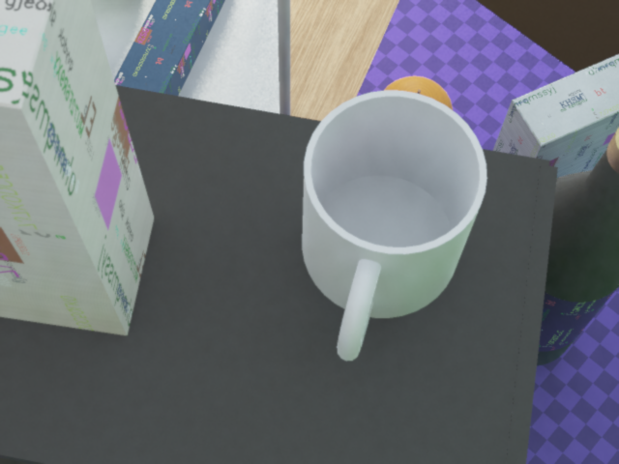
Point [24, 209] vs the mug at [390, 199]: is the first one farther from the camera? No.
Need depth of point [272, 256] from the camera. [centimetres] Number only. 53.5
Is point [308, 319] less than 70 centimetres away from where the picture was taken? Yes.
What's the depth to point [457, 104] in centimetres? Number only. 91.7
What distance separates point [248, 64] from the camera in centimetres? Number only. 92.0
Work out how far point [143, 65] is from the camera's viewpoint. [centimetres] Number only. 87.5
What's the camera's distance to point [268, 60] in centimetres? Number only. 92.2
